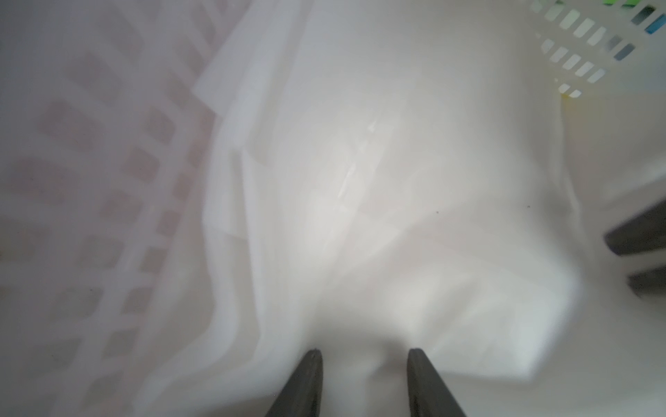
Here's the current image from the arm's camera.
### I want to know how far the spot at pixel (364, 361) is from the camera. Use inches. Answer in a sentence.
The distance between the lens and the spot at pixel (364, 361) is 4.1 in.

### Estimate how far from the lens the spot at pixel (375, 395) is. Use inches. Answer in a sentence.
The scene depth at the spot at pixel (375, 395) is 3.9 in.

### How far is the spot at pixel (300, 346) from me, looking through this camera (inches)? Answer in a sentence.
The photo places the spot at pixel (300, 346) at a depth of 4.2 in.

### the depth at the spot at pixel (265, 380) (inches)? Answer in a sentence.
The spot at pixel (265, 380) lies at roughly 4.0 in from the camera.

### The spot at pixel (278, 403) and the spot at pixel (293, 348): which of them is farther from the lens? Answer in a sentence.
Measured from the camera, the farther of the spot at pixel (278, 403) and the spot at pixel (293, 348) is the spot at pixel (293, 348).

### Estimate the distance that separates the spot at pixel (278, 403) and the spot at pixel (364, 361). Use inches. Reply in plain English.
Straight-line distance, the spot at pixel (278, 403) to the spot at pixel (364, 361): 2.0 in.

